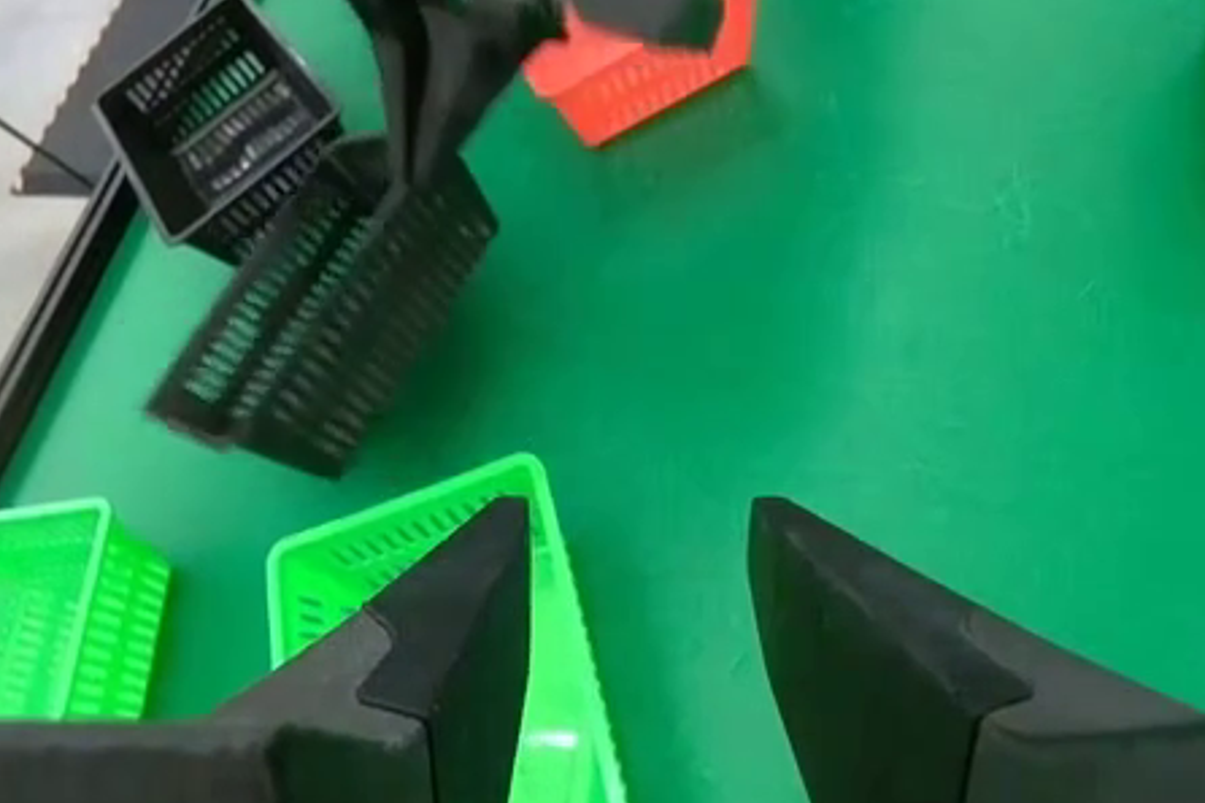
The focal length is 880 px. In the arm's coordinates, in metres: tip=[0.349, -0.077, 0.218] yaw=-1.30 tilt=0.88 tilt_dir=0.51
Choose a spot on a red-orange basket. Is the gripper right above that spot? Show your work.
Red-orange basket: pixel (601, 77)
Spot straight below the gripper: (781, 749)
Offset right in the image ≈ -0.044 m
Offset up in the image ≈ 0.283 m
Image right, in the arm's axes = (cos(yaw), sin(yaw)) = (cos(-1.30), sin(-1.30)) = (0.267, -0.964)
Image up, in the arm's axes = (-sin(yaw), cos(yaw)) = (0.964, 0.267)
Move = offset right * image right + offset up * image up = -0.044 * (0.267, -0.964) + 0.283 * (0.964, 0.267) = (0.261, 0.118) m
Goal = tip + move = (0.349, -0.077) + (0.261, 0.118) = (0.610, 0.041) m
Distance to move = sqrt(0.261^2 + 0.118^2) = 0.286 m
Lined up (within 0.02 m)? 0.286 >= 0.02, so no
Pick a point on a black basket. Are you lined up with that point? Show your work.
Black basket: pixel (276, 387)
Spot straight below the gripper: (781, 749)
Offset right in the image ≈ -0.174 m
Offset up in the image ≈ 0.130 m
Image right, in the arm's axes = (cos(yaw), sin(yaw)) = (cos(-1.30), sin(-1.30)) = (0.267, -0.964)
Image up, in the arm's axes = (-sin(yaw), cos(yaw)) = (0.964, 0.267)
Move = offset right * image right + offset up * image up = -0.174 * (0.267, -0.964) + 0.130 * (0.964, 0.267) = (0.079, 0.202) m
Goal = tip + move = (0.349, -0.077) + (0.079, 0.202) = (0.428, 0.125) m
Distance to move = sqrt(0.079^2 + 0.202^2) = 0.217 m
Lined up (within 0.02 m)? 0.217 >= 0.02, so no
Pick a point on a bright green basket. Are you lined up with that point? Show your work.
Bright green basket: pixel (344, 558)
Spot straight below the gripper: (781, 749)
Offset right in the image ≈ -0.162 m
Offset up in the image ≈ 0.074 m
Image right, in the arm's axes = (cos(yaw), sin(yaw)) = (cos(-1.30), sin(-1.30)) = (0.267, -0.964)
Image up, in the arm's axes = (-sin(yaw), cos(yaw)) = (0.964, 0.267)
Move = offset right * image right + offset up * image up = -0.162 * (0.267, -0.964) + 0.074 * (0.964, 0.267) = (0.028, 0.176) m
Goal = tip + move = (0.349, -0.077) + (0.028, 0.176) = (0.377, 0.099) m
Distance to move = sqrt(0.028^2 + 0.176^2) = 0.178 m
Lined up (within 0.02 m)? 0.178 >= 0.02, so no
